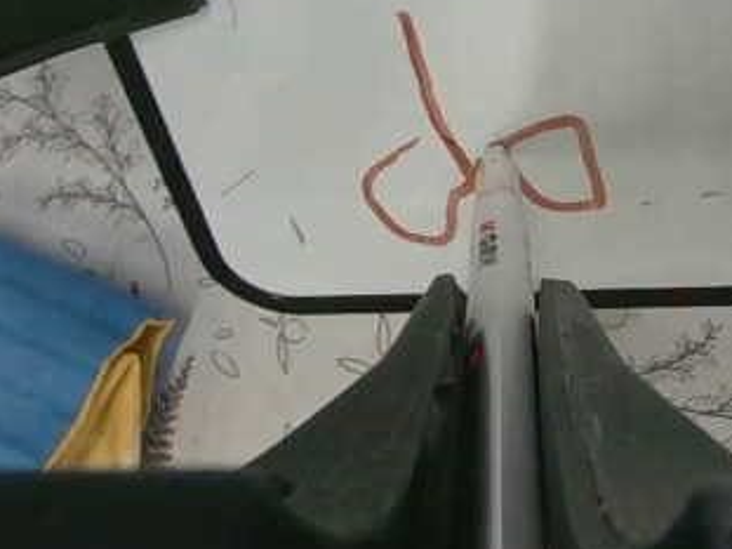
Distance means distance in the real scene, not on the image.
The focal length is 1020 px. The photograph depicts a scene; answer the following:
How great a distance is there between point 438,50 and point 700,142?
0.056 metres

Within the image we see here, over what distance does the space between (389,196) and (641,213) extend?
54mm

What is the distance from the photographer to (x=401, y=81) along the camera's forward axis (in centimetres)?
20.1

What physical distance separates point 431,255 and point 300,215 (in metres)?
0.031

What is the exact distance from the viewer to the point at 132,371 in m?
0.272

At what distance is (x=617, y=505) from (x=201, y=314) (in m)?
0.230

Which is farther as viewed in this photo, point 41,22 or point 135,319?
point 135,319

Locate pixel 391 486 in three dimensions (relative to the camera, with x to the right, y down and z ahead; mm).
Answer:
(2, 16, 78)

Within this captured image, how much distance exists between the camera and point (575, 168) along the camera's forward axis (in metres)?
0.208

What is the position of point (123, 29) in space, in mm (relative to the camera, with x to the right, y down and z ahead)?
(-46, -47, 200)

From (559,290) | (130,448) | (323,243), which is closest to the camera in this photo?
(559,290)

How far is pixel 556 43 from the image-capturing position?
0.615 ft

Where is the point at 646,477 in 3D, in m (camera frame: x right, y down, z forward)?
(0.022, 0.016, 0.078)

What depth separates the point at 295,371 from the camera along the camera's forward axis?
0.921ft

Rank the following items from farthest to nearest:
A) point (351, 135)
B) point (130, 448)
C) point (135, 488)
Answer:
1. point (130, 448)
2. point (351, 135)
3. point (135, 488)

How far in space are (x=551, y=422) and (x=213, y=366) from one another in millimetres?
198

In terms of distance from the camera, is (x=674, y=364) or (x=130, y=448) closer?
(x=674, y=364)

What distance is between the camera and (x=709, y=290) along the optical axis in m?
0.225

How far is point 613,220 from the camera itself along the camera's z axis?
216 mm

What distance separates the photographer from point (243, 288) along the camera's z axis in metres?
0.252

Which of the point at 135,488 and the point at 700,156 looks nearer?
the point at 135,488

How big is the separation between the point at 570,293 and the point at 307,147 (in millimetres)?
96

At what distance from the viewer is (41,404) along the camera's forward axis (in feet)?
0.878
